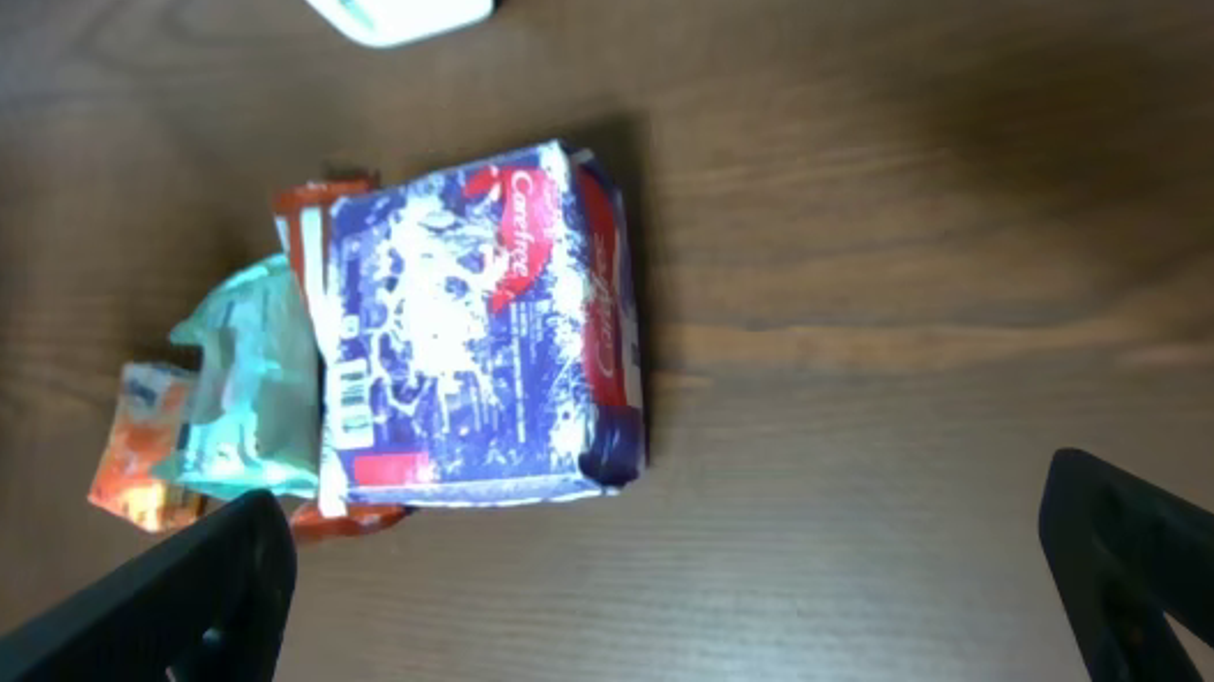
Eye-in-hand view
Is less or more of the teal packet seen at <252, 432> found on the photo's right half than on its left half?
Options: more | less
Answer: less
What sign is the teal packet seen at <252, 432>'s horizontal offset from centre if rightward counts as positive, positive or negative?
Options: positive | negative
Answer: negative
